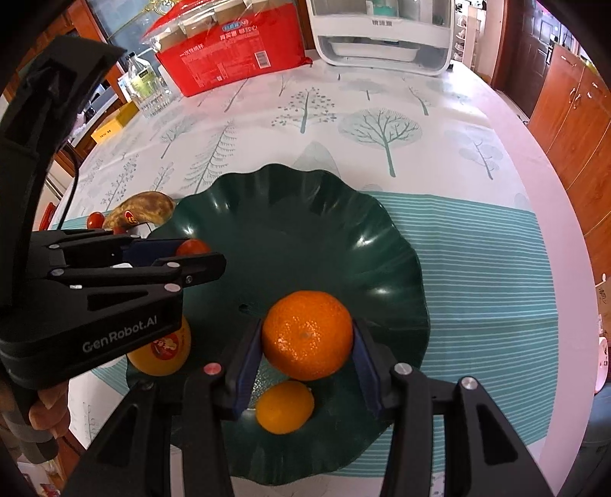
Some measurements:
Q1. the orange seen at <306, 337>, width
A1. 43 mm.

Q2. ok so the orange seen at <306, 337> and the red fruit seen at <194, 246>, which one is further away from the camera in this shot
A2. The red fruit.

